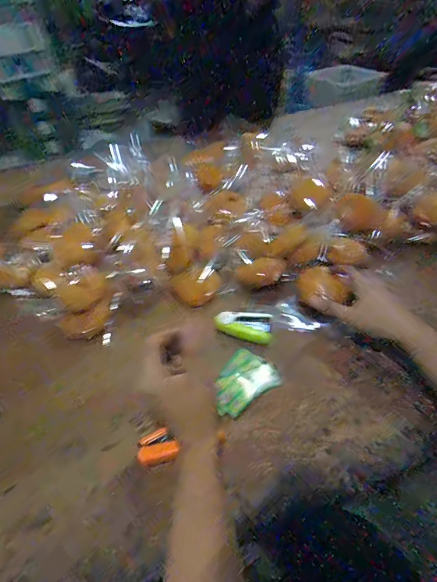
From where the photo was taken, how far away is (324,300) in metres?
0.54

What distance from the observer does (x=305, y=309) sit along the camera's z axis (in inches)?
21.99

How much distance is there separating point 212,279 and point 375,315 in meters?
0.27

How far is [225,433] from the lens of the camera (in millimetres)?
429

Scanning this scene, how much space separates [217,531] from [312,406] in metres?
0.19

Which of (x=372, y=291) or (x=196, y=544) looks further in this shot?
(x=372, y=291)

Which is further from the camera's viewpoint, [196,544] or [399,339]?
[399,339]

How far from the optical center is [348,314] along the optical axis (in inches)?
20.17

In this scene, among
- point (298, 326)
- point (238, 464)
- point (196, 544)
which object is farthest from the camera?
point (298, 326)

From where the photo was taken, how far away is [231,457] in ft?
1.35

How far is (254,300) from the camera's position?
1.966 feet

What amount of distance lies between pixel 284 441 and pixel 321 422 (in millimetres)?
52

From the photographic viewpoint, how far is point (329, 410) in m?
0.45

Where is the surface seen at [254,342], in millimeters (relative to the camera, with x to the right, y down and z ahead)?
(57, 80, 553)

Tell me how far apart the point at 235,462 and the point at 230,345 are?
0.19 m

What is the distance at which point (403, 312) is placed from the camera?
0.46 metres

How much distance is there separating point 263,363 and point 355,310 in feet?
0.50

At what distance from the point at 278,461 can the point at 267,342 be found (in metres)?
0.18

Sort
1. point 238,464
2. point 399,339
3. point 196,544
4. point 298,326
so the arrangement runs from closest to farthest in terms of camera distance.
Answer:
1. point 196,544
2. point 238,464
3. point 399,339
4. point 298,326

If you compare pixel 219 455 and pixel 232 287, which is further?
pixel 232 287

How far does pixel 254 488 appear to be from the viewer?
0.39 metres

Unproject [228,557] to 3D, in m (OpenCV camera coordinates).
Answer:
(0.009, 0.256, 0.340)

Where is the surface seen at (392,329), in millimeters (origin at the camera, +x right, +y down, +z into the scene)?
(230, 51, 468)
